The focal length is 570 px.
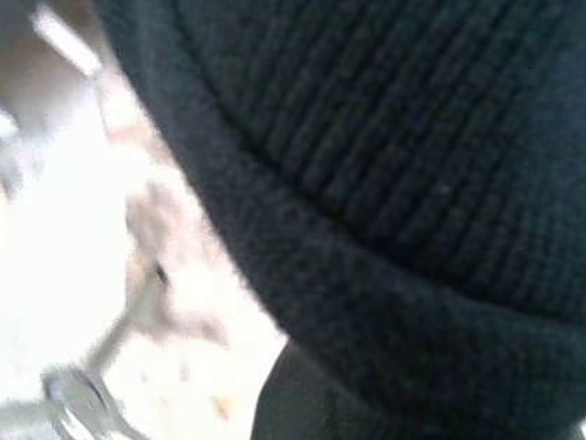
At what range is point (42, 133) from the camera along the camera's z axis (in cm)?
93.7

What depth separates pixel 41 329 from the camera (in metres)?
0.840

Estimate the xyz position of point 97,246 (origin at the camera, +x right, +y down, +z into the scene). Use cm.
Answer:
(-28.1, 3.9, 84.7)

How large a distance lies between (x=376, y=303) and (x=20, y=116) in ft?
3.355

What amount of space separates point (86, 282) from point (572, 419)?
0.847 metres

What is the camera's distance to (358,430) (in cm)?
6.0

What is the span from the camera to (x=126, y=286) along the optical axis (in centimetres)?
81.0

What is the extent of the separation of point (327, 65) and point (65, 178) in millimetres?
916

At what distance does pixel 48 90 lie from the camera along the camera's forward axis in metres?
0.958

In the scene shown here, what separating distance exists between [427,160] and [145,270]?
0.787 metres

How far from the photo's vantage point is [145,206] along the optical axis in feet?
2.768

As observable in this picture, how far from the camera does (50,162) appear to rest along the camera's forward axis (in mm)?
917

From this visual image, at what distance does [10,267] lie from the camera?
2.926 ft

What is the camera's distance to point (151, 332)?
2.542 ft

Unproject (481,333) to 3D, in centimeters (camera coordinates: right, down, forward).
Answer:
(1.9, 1.2, 5.6)

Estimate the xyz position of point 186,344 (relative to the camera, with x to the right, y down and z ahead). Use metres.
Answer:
(-0.138, 0.164, 0.752)

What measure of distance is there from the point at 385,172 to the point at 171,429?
737mm
